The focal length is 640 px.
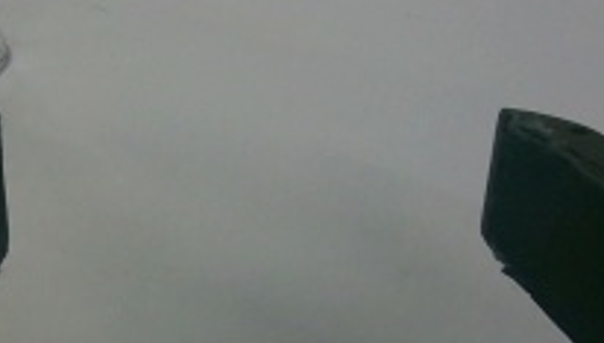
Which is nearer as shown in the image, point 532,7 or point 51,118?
point 51,118

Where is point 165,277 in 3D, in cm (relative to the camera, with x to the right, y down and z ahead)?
(-3.5, 2.7, 16.3)

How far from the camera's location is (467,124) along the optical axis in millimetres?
193

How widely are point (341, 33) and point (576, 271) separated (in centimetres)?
14.0

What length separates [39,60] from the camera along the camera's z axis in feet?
0.66

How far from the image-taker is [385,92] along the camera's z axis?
0.653ft

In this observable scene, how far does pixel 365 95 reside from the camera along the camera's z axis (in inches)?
7.81

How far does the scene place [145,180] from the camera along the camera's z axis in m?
0.18

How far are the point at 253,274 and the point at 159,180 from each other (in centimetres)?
3.9

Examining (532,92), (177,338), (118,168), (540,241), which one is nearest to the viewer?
(540,241)

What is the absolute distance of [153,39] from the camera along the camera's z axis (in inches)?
8.23

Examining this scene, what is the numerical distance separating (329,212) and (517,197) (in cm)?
8.3

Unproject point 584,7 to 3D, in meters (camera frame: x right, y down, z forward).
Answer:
(0.091, -0.054, 0.222)

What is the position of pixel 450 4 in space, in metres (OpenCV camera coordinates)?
(0.049, -0.056, 0.221)

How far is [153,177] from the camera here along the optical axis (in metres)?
0.18

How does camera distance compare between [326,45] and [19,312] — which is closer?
[19,312]

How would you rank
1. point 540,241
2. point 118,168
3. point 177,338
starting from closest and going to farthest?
point 540,241
point 177,338
point 118,168

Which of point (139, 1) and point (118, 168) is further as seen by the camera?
point (139, 1)

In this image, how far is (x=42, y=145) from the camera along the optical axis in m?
0.18

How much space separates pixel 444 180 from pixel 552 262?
3.68 inches

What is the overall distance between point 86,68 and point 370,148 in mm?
94

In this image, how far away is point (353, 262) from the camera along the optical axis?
168 millimetres
